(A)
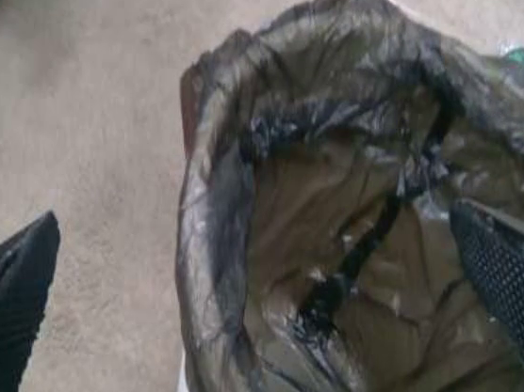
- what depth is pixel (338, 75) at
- About 28.2 cm.
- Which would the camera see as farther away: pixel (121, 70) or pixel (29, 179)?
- Pixel (121, 70).
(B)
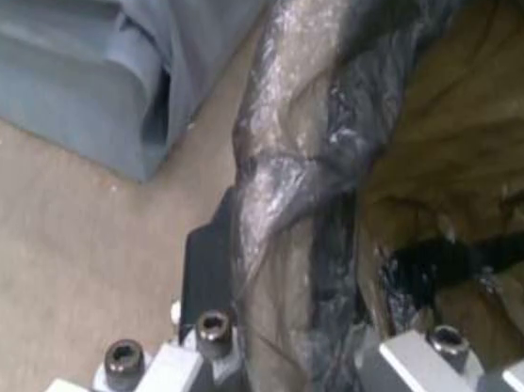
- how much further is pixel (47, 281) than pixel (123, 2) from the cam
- About 14.2 cm.
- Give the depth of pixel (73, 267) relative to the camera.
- About 60.1 cm.
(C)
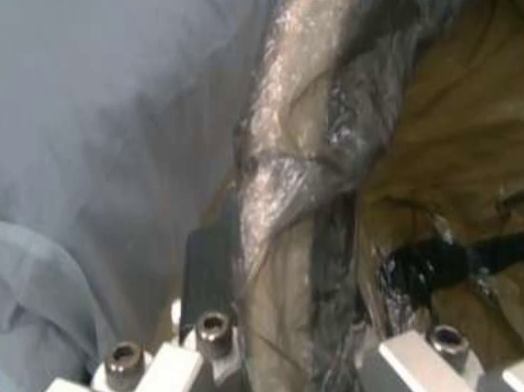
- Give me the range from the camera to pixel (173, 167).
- About 37.1 cm.
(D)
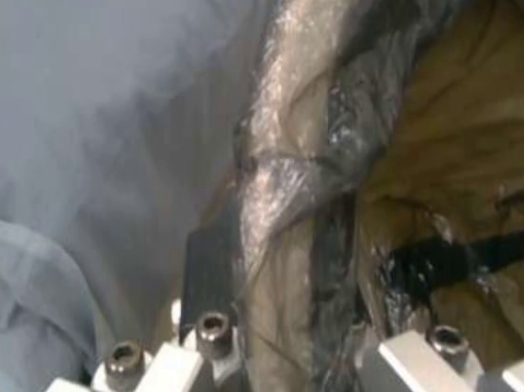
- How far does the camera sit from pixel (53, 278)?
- About 25.6 cm.
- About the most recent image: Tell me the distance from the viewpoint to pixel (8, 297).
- About 23.8 cm.
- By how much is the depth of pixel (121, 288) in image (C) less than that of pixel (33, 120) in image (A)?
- 17.5 cm.
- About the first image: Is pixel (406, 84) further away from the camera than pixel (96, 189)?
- No.
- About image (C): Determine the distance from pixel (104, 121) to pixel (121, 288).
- About 8.8 cm.
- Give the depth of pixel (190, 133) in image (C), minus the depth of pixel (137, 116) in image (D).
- 6.6 cm.
